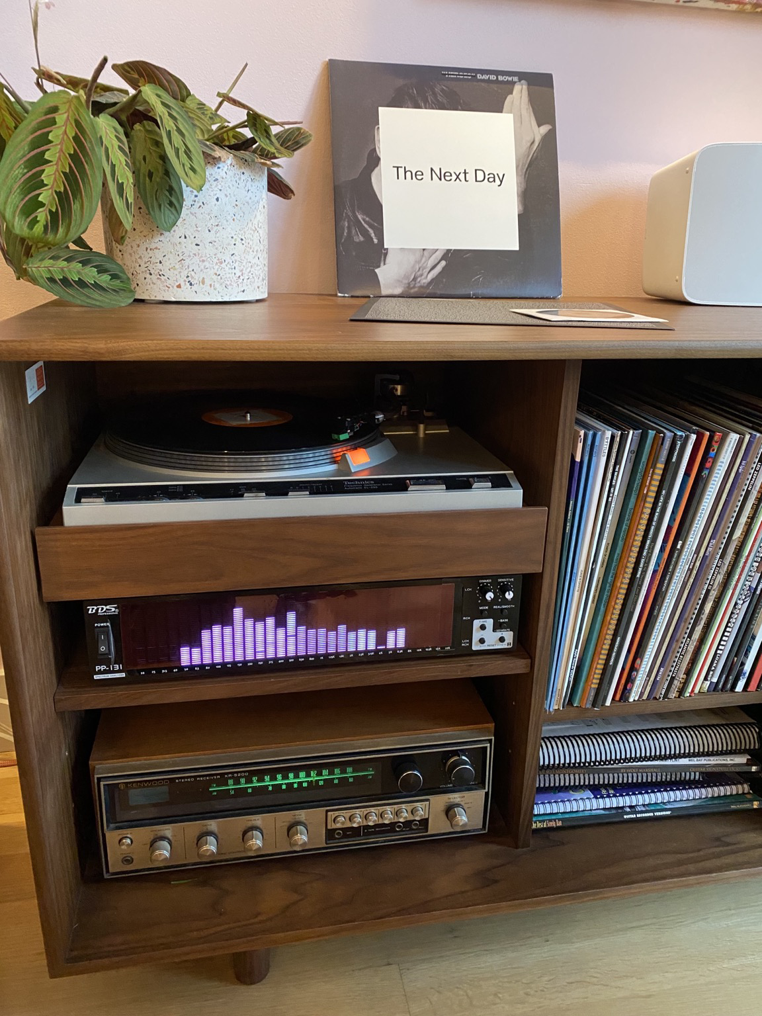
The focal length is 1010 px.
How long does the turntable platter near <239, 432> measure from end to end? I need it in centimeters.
Approx. 30.1 cm.

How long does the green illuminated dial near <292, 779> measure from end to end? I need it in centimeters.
Approx. 19.3 cm.

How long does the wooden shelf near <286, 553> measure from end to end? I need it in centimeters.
Approx. 51.7 cm.

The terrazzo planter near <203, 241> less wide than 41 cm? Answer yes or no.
Yes.

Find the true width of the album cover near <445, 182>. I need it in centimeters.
Approx. 36.4 cm.

